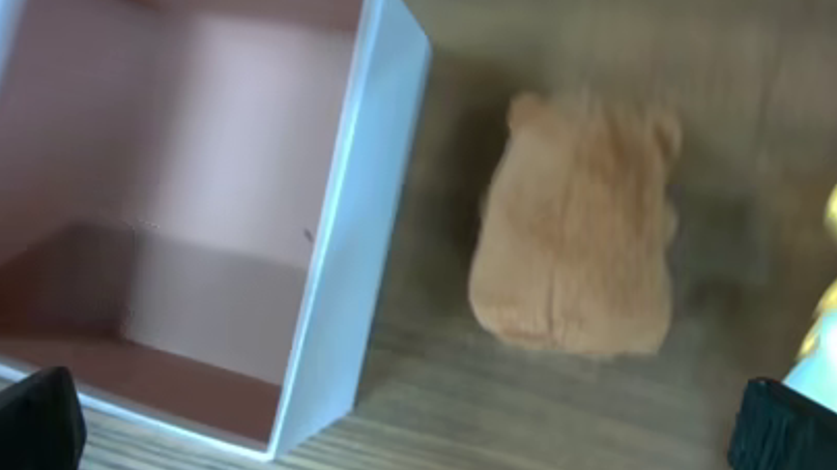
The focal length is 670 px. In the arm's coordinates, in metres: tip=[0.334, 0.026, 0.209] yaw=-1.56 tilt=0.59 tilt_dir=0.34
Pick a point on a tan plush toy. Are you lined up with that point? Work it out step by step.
Tan plush toy: pixel (570, 274)
Going straight down, the gripper lands at: (513, 304)
Offset right in the image ≈ 0.021 m
Offset up in the image ≈ 0.012 m
Image right, in the arm's axes = (cos(yaw), sin(yaw)) = (cos(-1.56), sin(-1.56)) = (0.011, -1.000)
Image up, in the arm's axes = (-sin(yaw), cos(yaw)) = (1.000, 0.011)
Move = offset right * image right + offset up * image up = 0.021 * (0.011, -1.000) + 0.012 * (1.000, 0.011) = (0.012, -0.021) m
Target = tip + move = (0.334, 0.026) + (0.012, -0.021) = (0.346, 0.005) m
Length of the move = sqrt(0.012^2 + (-0.021)^2) = 0.024 m
Lined up (within 0.02 m)? 0.024 >= 0.02, so no
